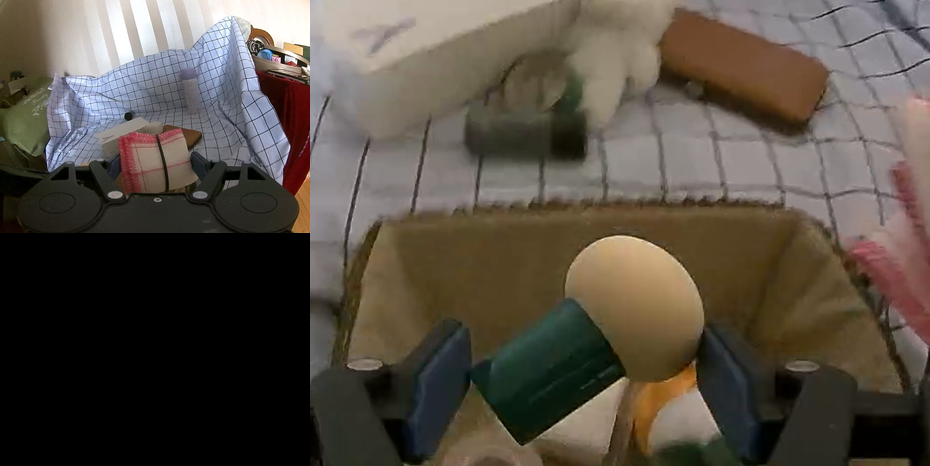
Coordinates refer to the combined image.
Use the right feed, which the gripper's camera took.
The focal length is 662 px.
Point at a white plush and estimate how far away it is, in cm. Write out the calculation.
Pixel: (618, 41)
Opposite edges: (566, 40), (659, 63)
Span in pixels = √((659 − 566)² + (63 − 40)²) = 96 px
Physical span ≈ 6.2 cm
Distance = focal length × physical span / span in pixels = 662 × 6.2 / 96 = 42.8 cm
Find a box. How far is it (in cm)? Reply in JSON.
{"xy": [833, 276], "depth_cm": 30.2}
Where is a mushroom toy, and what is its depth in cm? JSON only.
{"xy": [597, 333], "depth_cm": 13.6}
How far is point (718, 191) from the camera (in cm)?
36.2
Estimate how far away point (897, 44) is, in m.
0.466
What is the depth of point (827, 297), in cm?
30.2
